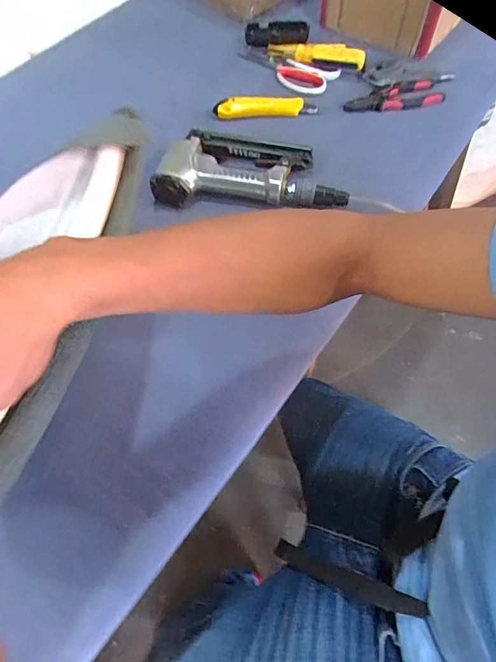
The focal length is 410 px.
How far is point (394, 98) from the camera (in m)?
0.608
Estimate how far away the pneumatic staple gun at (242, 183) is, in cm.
55.7
